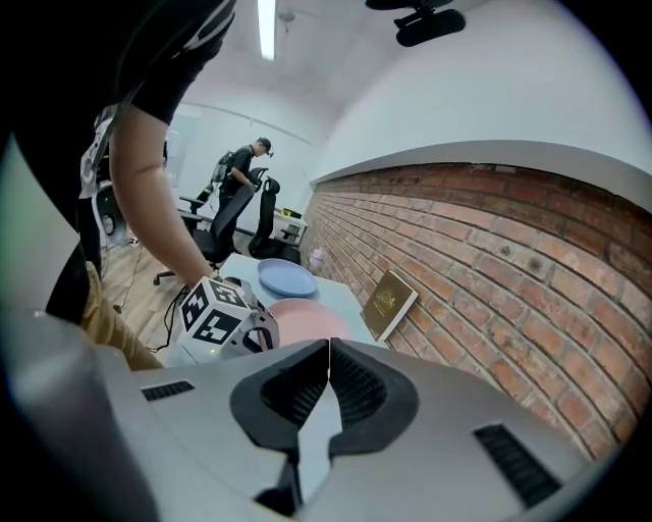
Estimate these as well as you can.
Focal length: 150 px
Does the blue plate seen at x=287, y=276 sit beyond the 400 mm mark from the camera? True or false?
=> True
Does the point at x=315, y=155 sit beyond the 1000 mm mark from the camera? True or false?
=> True
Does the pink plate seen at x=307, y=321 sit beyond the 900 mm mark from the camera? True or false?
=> False
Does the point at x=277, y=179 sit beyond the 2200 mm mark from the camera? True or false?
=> True
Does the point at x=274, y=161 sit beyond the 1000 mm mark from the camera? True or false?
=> True
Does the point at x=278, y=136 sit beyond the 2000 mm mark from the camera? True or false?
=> True
